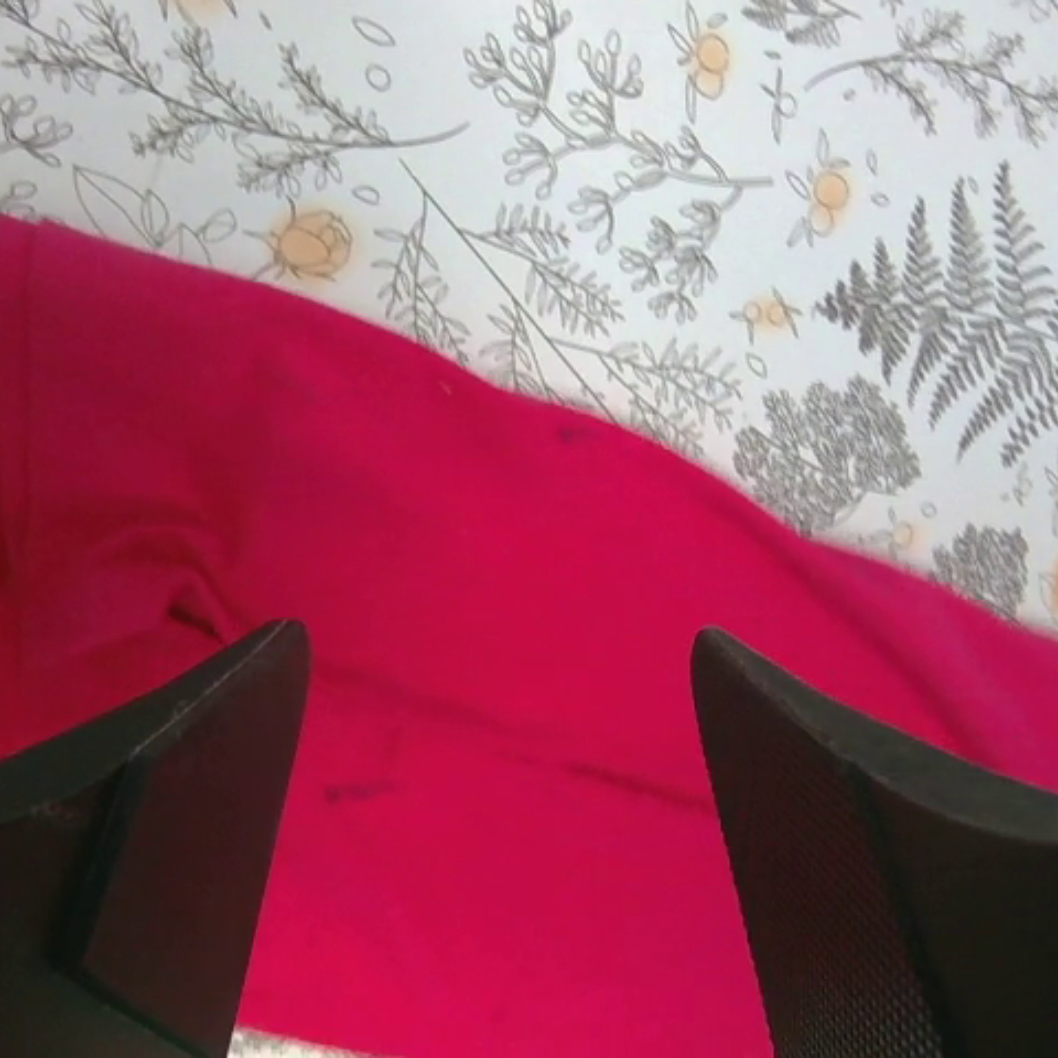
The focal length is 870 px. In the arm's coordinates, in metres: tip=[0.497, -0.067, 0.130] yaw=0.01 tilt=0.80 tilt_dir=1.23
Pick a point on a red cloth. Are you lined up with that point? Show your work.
Red cloth: pixel (177, 457)
Where the gripper would land if lowered straight down: (372, 551)
Error right in the picture: about -0.053 m
Error up in the picture: about 0.028 m
Picture right, in the arm's axes = (cos(yaw), sin(yaw)) = (cos(0.01), sin(0.01)) = (1.000, 0.010)
Picture up, in the arm's axes = (-sin(yaw), cos(yaw)) = (-0.010, 1.000)
Move = error right * picture right + error up * picture up = -0.053 * (1.000, 0.010) + 0.028 * (-0.010, 1.000) = (-0.053, 0.027) m
New position = tip + move = (0.497, -0.067) + (-0.053, 0.027) = (0.444, -0.040) m
Length of the move = sqrt((-0.053)^2 + 0.027^2) = 0.059 m
Lined up (within 0.02 m)? 0.059 >= 0.02, so no
